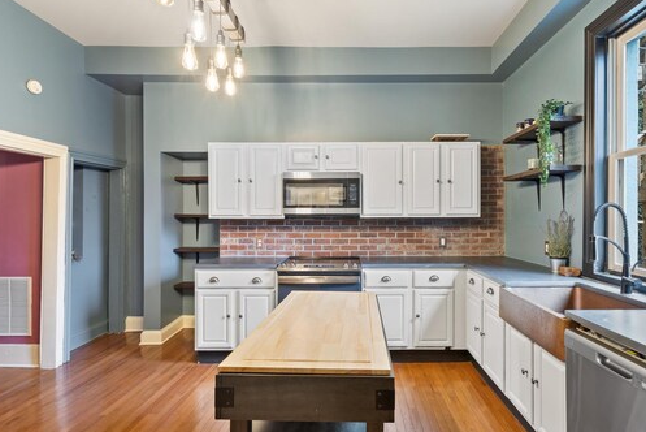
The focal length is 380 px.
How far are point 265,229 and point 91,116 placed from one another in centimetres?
212

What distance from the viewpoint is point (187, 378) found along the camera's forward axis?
328 cm

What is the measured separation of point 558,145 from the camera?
2.83 metres

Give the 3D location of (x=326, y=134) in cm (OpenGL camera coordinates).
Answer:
(6, 88, -411)

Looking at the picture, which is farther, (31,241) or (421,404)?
(31,241)

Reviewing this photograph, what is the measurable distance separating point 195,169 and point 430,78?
2.85 m

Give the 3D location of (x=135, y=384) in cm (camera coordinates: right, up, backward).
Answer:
(-150, -137, -319)

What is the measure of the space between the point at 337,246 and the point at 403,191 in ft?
3.10

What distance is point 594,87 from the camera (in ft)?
7.84

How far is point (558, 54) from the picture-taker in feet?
9.40

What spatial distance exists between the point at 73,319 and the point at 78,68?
2.53 m

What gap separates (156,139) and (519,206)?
12.6ft

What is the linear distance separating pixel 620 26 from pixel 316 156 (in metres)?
2.55

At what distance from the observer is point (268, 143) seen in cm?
383

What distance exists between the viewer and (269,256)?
13.6 ft

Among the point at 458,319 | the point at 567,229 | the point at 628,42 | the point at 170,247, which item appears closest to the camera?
the point at 628,42

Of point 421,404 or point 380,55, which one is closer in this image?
point 421,404

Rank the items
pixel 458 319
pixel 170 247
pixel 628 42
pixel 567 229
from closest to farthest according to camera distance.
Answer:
pixel 628 42 → pixel 567 229 → pixel 458 319 → pixel 170 247

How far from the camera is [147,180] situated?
4.20m

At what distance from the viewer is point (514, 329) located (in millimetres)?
2339

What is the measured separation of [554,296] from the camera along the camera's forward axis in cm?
233

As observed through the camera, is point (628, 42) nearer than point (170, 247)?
Yes

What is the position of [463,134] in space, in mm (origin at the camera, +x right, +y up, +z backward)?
(1458, 837, -3797)
